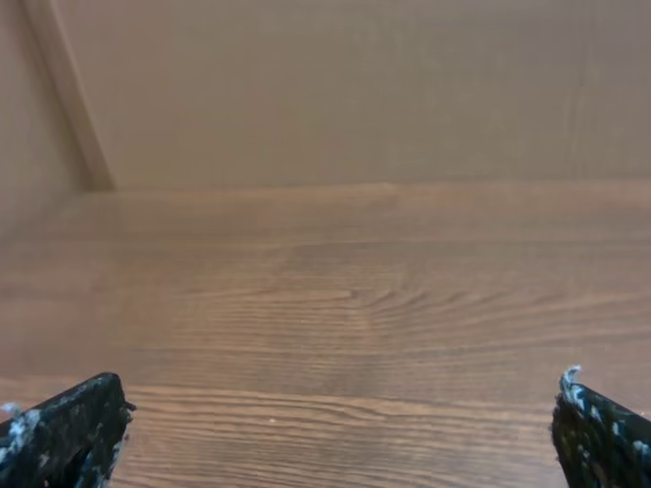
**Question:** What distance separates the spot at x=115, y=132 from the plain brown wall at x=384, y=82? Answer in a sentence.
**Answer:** The distance separating the spot at x=115, y=132 and the plain brown wall at x=384, y=82 is roughly 40.2 centimeters.

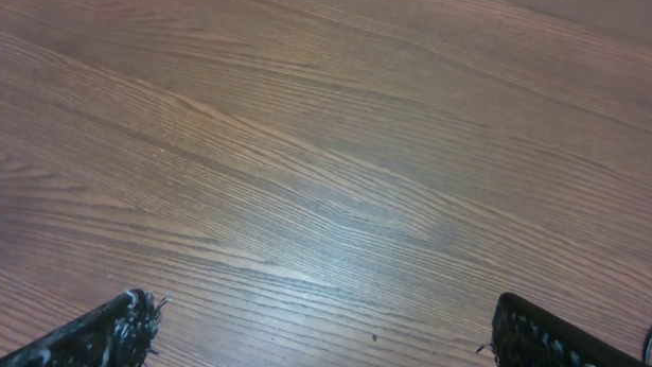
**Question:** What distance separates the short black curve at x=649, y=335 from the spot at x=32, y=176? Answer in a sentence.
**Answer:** The distance separating the short black curve at x=649, y=335 and the spot at x=32, y=176 is roughly 76.8 centimeters.

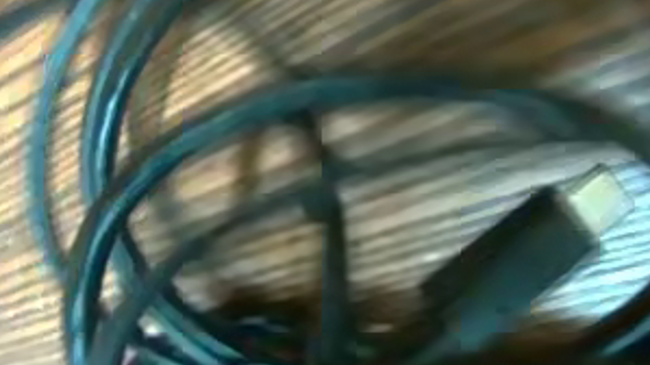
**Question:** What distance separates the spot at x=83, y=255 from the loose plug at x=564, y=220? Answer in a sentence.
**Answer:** The distance separating the spot at x=83, y=255 and the loose plug at x=564, y=220 is roughly 9.7 centimeters.

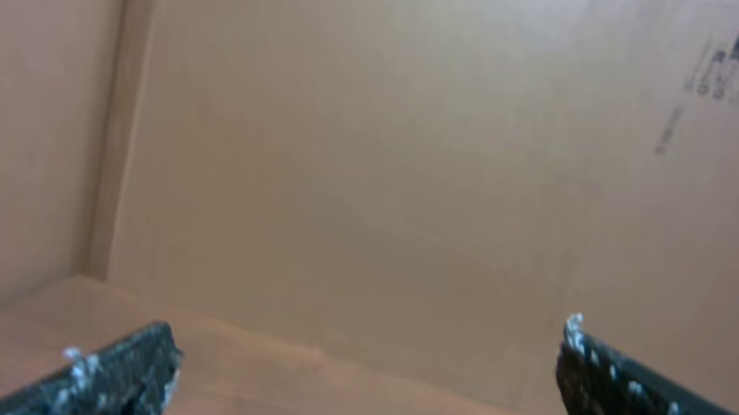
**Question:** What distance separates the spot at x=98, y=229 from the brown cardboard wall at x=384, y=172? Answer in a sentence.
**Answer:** The distance separating the spot at x=98, y=229 and the brown cardboard wall at x=384, y=172 is roughly 55.0 centimeters.

